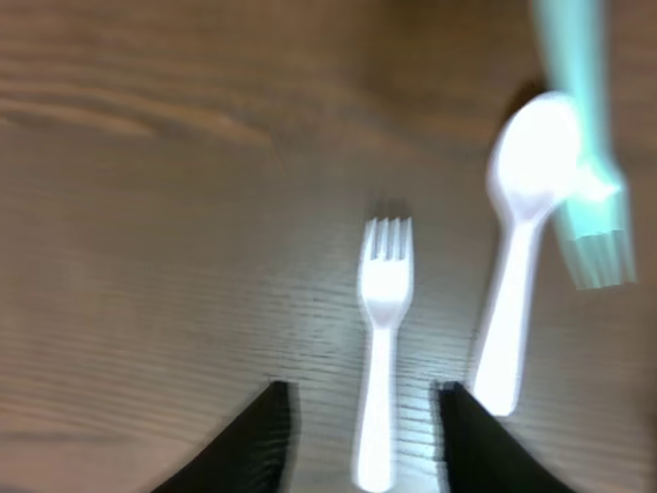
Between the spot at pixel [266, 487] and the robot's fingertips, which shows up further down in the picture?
The spot at pixel [266, 487]
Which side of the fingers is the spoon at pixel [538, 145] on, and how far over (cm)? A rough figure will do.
8 to the right
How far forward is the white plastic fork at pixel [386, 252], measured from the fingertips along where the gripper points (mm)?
126
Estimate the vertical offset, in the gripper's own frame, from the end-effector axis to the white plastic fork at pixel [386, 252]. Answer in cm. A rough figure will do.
3 down
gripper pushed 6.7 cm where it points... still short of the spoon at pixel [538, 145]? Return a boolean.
True
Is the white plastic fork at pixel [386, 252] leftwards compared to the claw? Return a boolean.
False
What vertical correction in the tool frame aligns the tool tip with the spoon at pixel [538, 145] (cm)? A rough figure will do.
3 up
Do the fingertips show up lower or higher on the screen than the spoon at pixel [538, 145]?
Lower
